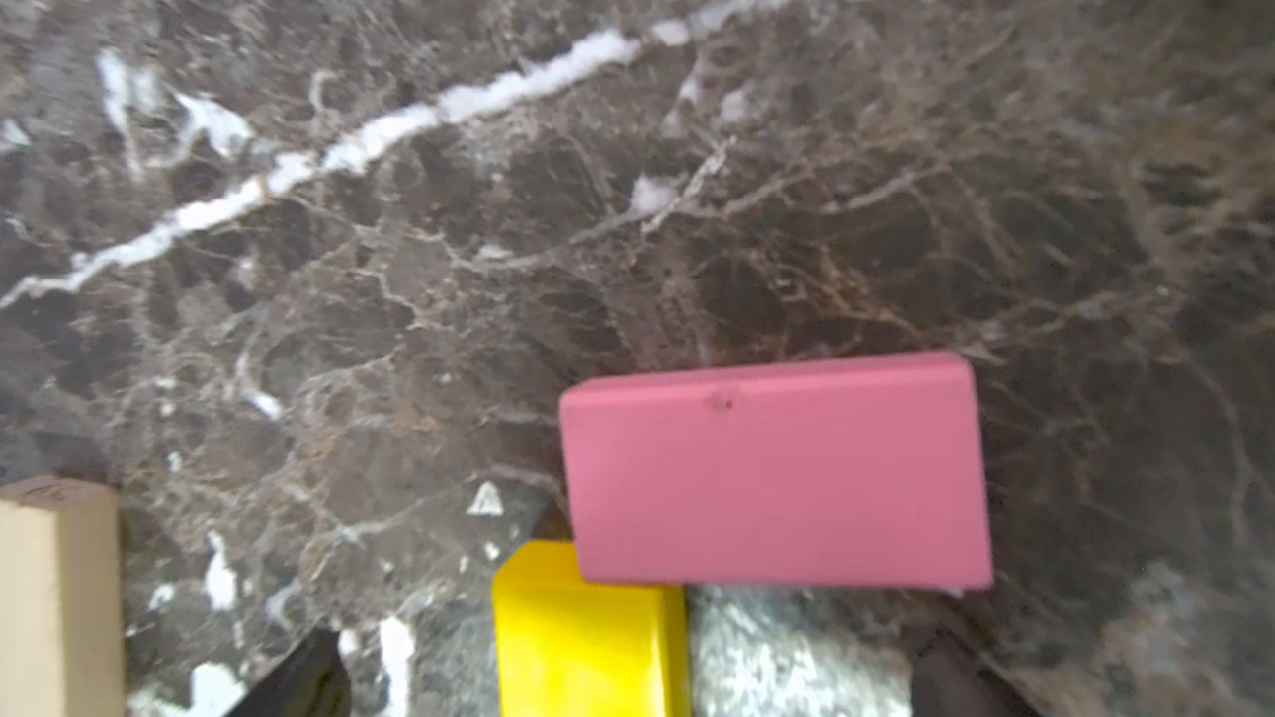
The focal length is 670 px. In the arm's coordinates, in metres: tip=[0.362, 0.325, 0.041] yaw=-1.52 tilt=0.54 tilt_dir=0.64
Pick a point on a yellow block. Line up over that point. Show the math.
Yellow block: at (595, 667)
Spot straight below the gripper: (647, 637)
Error right in the picture ≈ -0.009 m
Error up in the picture ≈ -0.007 m
Picture right, in the arm's axes = (cos(yaw), sin(yaw)) = (cos(-1.52), sin(-1.52)) = (0.051, -0.999)
Picture up, in the arm's axes = (-sin(yaw), cos(yaw)) = (0.999, 0.051)
Move = error right * picture right + error up * picture up = -0.009 * (0.051, -0.999) + (-0.007) * (0.999, 0.051) = (-0.007, 0.009) m
Target = tip + move = (0.362, 0.325) + (-0.007, 0.009) = (0.355, 0.334) m
Length of the move = sqrt((-0.007)^2 + 0.009^2) = 0.011 m
Already lined up (within 0.02 m)? 0.011 < 0.02, so yes
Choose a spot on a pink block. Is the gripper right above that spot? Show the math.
Pink block: at (773, 473)
Spot straight below the gripper: (647, 637)
Error right in the picture ≈ 0.018 m
Error up in the picture ≈ 0.026 m
Picture right, in the arm's axes = (cos(yaw), sin(yaw)) = (cos(-1.52), sin(-1.52)) = (0.051, -0.999)
Picture up, in the arm's axes = (-sin(yaw), cos(yaw)) = (0.999, 0.051)
Move = error right * picture right + error up * picture up = 0.018 * (0.051, -0.999) + 0.026 * (0.999, 0.051) = (0.027, -0.017) m
Target = tip + move = (0.362, 0.325) + (0.027, -0.017) = (0.389, 0.308) m
Length of the move = sqrt(0.027^2 + (-0.017)^2) = 0.032 m
Lined up (within 0.02 m)? 0.032 >= 0.02, so no
